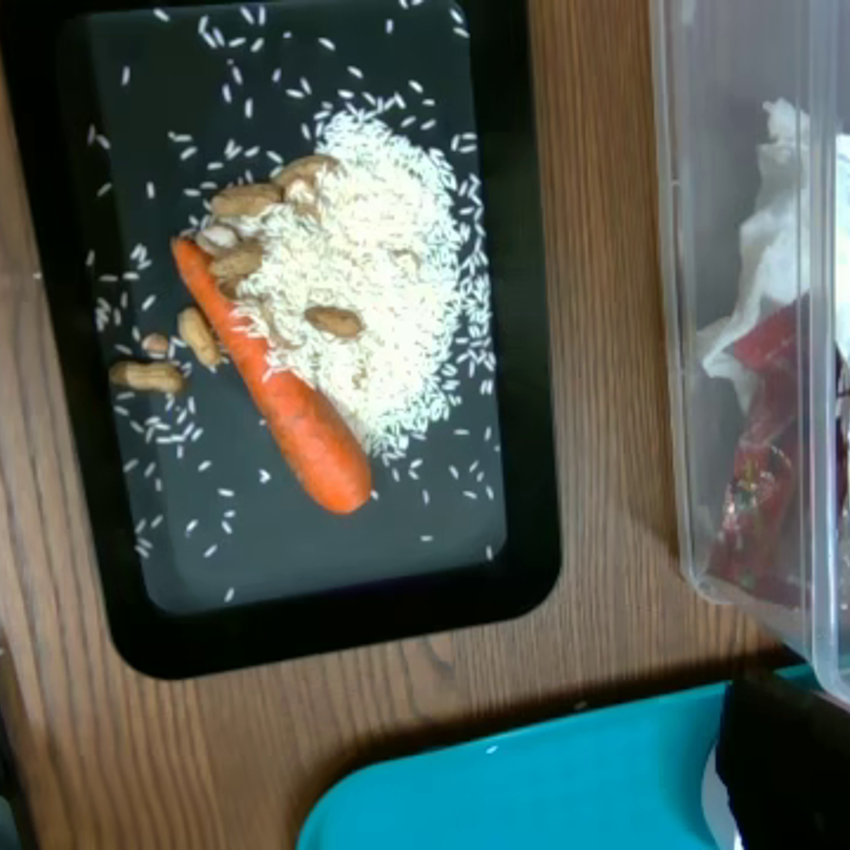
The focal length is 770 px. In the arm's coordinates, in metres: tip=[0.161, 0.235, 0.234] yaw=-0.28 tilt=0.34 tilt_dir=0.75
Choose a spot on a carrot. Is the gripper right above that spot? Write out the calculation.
Carrot: at (322, 452)
Spot straight below the gripper: (255, 416)
Offset right in the picture ≈ 0.026 m
Offset up in the picture ≈ -0.012 m
Picture right, in the arm's axes = (cos(yaw), sin(yaw)) = (cos(-0.28), sin(-0.28)) = (0.961, -0.276)
Picture up, in the arm's axes = (-sin(yaw), cos(yaw)) = (0.276, 0.961)
Move = offset right * picture right + offset up * picture up = 0.026 * (0.961, -0.276) + (-0.012) * (0.276, 0.961) = (0.022, -0.019) m
New position = tip + move = (0.161, 0.235) + (0.022, -0.019) = (0.183, 0.216) m
Length of the move = sqrt(0.022^2 + (-0.019)^2) = 0.029 m
Lined up (within 0.02 m)? 0.029 >= 0.02, so no
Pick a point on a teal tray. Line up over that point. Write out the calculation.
Teal tray: at (584, 780)
Spot straight below the gripper: (255, 416)
Offset right in the picture ≈ 0.166 m
Offset up in the picture ≈ -0.191 m
Picture right, in the arm's axes = (cos(yaw), sin(yaw)) = (cos(-0.28), sin(-0.28)) = (0.961, -0.276)
Picture up, in the arm's axes = (-sin(yaw), cos(yaw)) = (0.276, 0.961)
Move = offset right * picture right + offset up * picture up = 0.166 * (0.961, -0.276) + (-0.191) * (0.276, 0.961) = (0.107, -0.229) m
New position = tip + move = (0.161, 0.235) + (0.107, -0.229) = (0.268, 0.006) m
Length of the move = sqrt(0.107^2 + (-0.229)^2) = 0.253 m
Lined up already (within 0.02 m)? 0.253 >= 0.02, so no
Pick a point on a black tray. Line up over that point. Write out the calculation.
Black tray: at (317, 582)
Spot straight below the gripper: (255, 416)
Offset right in the picture ≈ 0.028 m
Offset up in the picture ≈ -0.076 m
Picture right, in the arm's axes = (cos(yaw), sin(yaw)) = (cos(-0.28), sin(-0.28)) = (0.961, -0.276)
Picture up, in the arm's axes = (-sin(yaw), cos(yaw)) = (0.276, 0.961)
Move = offset right * picture right + offset up * picture up = 0.028 * (0.961, -0.276) + (-0.076) * (0.276, 0.961) = (0.006, -0.081) m
New position = tip + move = (0.161, 0.235) + (0.006, -0.081) = (0.167, 0.154) m
Length of the move = sqrt(0.006^2 + (-0.081)^2) = 0.081 m
Lined up already (within 0.02 m)? 0.081 >= 0.02, so no
